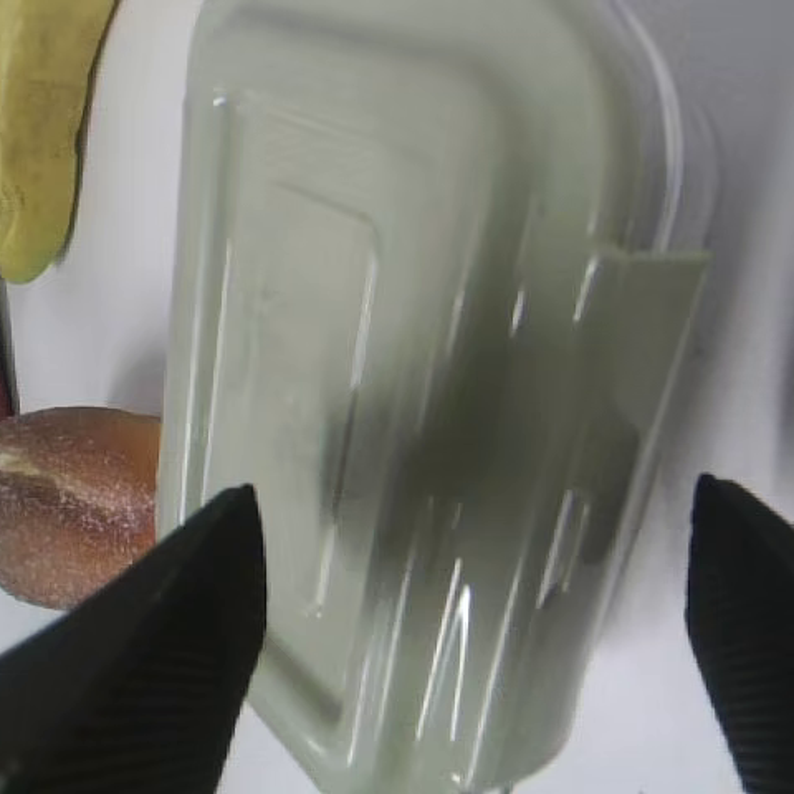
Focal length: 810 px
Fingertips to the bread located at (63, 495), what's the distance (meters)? Approx. 0.170 meters.
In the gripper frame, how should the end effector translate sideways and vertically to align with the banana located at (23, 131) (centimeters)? Left by 15.6 centimeters; up by 2.9 centimeters.
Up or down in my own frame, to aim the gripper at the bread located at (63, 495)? Down.
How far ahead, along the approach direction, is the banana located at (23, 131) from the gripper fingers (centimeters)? Approx. 20.4 centimeters.
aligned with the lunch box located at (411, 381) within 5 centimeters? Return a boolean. True
